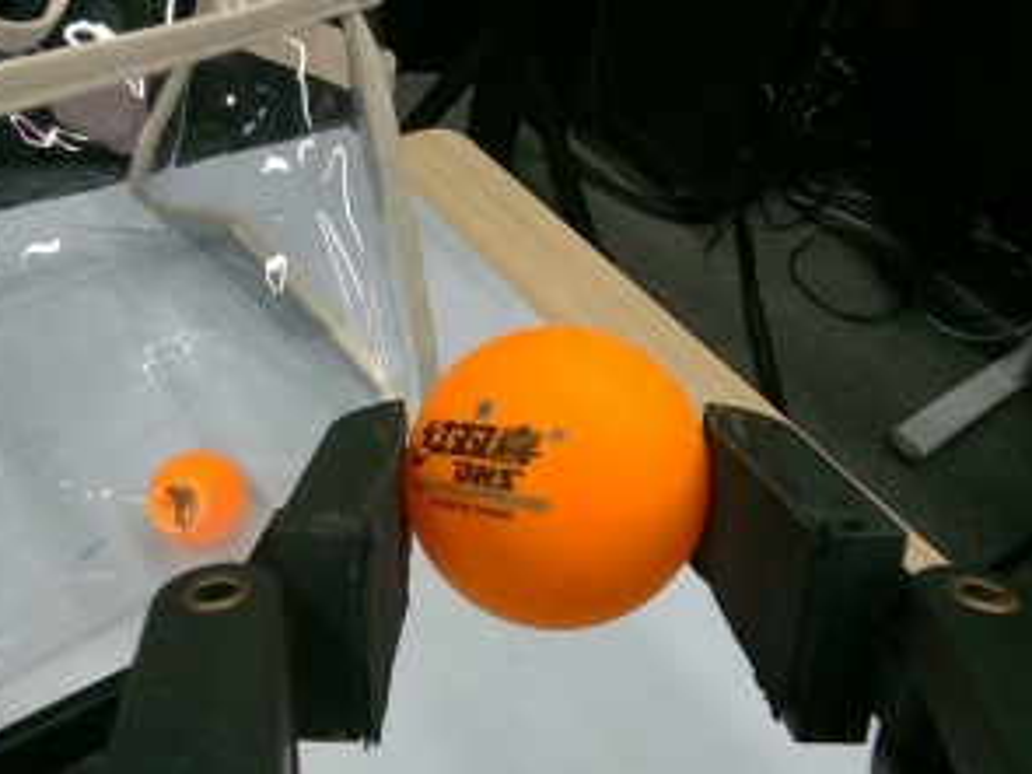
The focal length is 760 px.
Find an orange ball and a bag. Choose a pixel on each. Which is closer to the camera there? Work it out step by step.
Orange ball: at (557, 464), depth: about 8.4 cm
Bag: at (89, 285), depth: about 41.3 cm
Depths: 8.4 < 41.3
Closer: orange ball
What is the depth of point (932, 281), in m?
1.589
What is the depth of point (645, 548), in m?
0.085
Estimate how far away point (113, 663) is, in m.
0.293
